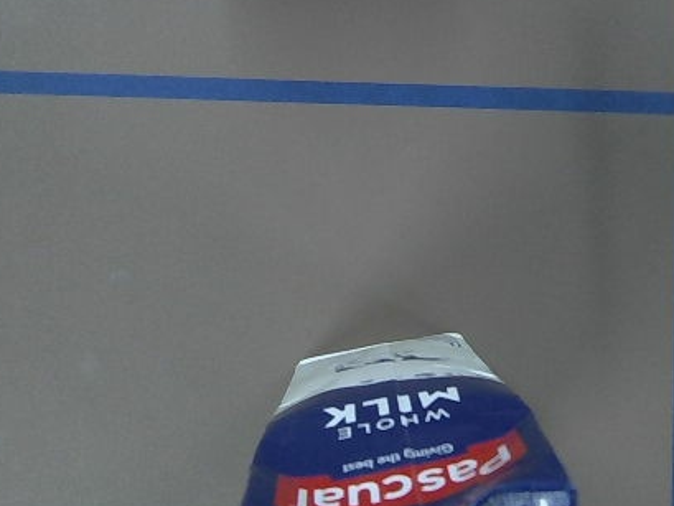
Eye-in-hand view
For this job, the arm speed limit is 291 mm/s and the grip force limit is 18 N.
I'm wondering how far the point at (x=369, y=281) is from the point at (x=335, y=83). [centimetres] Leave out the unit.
8.9
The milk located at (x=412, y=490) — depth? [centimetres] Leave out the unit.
17.4
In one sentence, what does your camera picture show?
It shows a blue, white and red Pascual milk carton on a plain grey-brown surface marked with a line of blue tape.
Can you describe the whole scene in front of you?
A dark blue carton of Pascual whole milk, with a white top and a red brand label, is at the bottom of the view, its text appearing upside down. It is seen against a plain grey-brown surface. A strip of blue tape runs across the surface near the top of the view.
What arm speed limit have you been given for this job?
The arm speed limit is 291 mm/s.
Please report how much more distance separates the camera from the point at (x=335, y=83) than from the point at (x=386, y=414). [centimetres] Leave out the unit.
13.3
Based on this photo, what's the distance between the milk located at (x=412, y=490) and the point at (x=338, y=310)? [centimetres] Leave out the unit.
16.8
